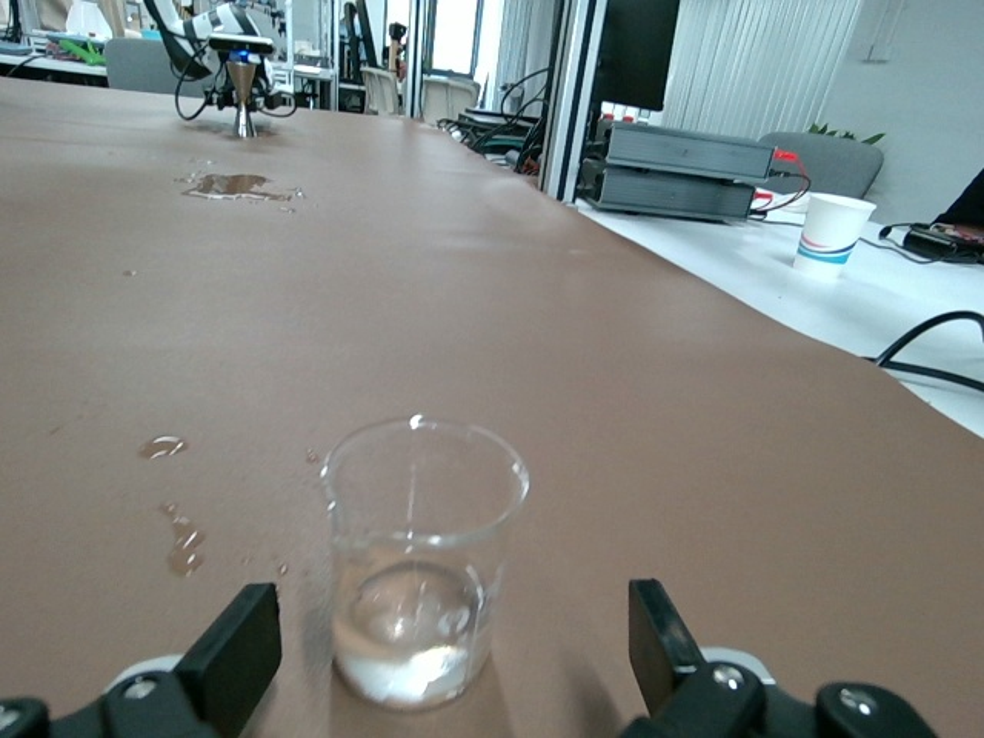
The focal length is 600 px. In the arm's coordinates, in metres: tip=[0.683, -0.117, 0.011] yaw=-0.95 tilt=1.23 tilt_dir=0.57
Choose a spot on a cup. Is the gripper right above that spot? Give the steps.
Cup: at (423, 561)
Where the gripper would land: (455, 592)
Gap right in the image ≈ -0.010 m
Gap up in the image ≈ 0.007 m
Image right, in the arm's axes = (cos(yaw), sin(yaw)) = (cos(-0.95), sin(-0.95)) = (0.582, -0.813)
Image up, in the arm's axes = (-sin(yaw), cos(yaw)) = (0.813, 0.582)
Move = gap right × image right + gap up × image up = -0.010 × (0.582, -0.813) + 0.007 × (0.813, 0.582) = (0.000, 0.012) m
Target = tip + move = (0.683, -0.117) + (0.000, 0.012) = (0.683, -0.105) m
Distance to move = √(0.000² + 0.012²) = 0.012 m
Lined up (within 0.02 m)? 0.012 < 0.02, so yes
